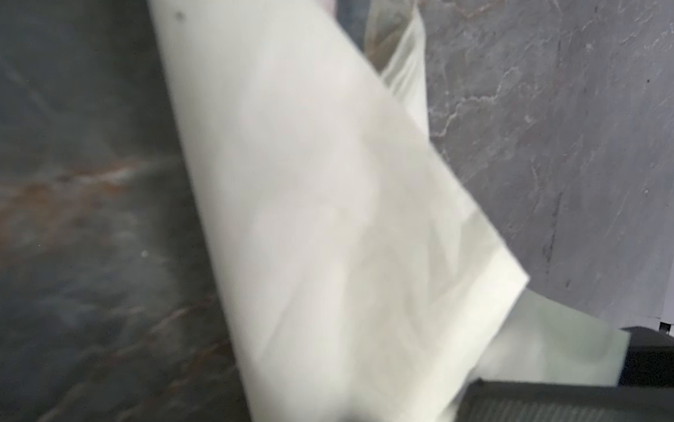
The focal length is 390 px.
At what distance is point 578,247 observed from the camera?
0.190 meters

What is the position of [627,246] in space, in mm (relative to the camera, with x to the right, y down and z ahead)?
(205, 23, 253)

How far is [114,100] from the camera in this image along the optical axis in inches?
2.35

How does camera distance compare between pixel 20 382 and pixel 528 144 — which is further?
pixel 528 144

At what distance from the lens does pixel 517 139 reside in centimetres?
13.4

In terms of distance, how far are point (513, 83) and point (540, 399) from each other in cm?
9.2

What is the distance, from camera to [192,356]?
70 millimetres

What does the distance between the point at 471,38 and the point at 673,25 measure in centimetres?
23.4

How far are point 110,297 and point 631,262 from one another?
333 millimetres

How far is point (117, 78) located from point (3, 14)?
1.2cm

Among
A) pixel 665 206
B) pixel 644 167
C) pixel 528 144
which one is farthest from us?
pixel 665 206

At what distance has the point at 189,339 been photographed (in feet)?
0.229

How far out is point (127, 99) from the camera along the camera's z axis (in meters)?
0.061

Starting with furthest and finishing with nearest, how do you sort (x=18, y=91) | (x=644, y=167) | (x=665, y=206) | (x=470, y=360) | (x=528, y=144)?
(x=665, y=206), (x=644, y=167), (x=528, y=144), (x=470, y=360), (x=18, y=91)

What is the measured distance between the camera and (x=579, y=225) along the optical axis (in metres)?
0.187

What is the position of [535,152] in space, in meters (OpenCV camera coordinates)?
(0.076, -0.020, 0.144)

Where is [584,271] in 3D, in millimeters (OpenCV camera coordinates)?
(140, 32, 203)

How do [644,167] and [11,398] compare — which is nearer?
[11,398]

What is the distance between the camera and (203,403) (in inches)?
2.86

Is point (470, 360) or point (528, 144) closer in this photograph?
point (470, 360)

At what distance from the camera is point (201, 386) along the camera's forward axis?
72 mm

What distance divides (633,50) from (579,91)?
70 mm
